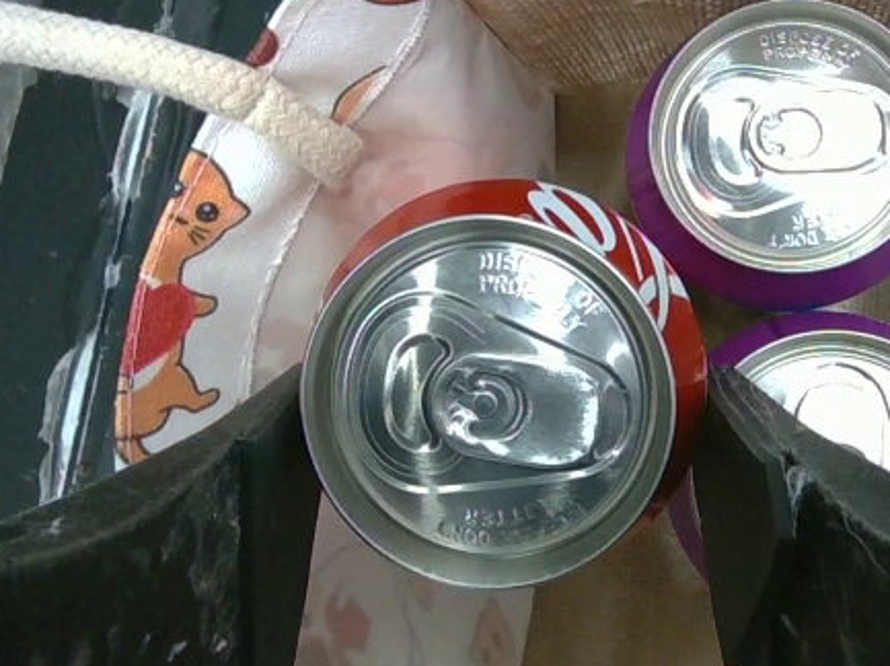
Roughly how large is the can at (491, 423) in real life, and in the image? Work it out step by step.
Real size ≈ 6.0 cm
Opposite edges: (445, 579), (562, 188)
Size in the image = √((562 − 445)² + (579 − 188)²) = 408 px
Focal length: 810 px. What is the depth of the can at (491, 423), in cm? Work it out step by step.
Depth = focal length × real size ÷ size in the image = 810 × 6.0 ÷ 408 = 11.9 cm
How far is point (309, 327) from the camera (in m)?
0.14
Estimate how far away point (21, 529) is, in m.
0.07
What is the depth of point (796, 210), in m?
0.16
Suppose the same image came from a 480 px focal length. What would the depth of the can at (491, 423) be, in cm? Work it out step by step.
Depth = focal length × real size ÷ size in the image = 480 × 6.0 ÷ 408 = 7.1 cm
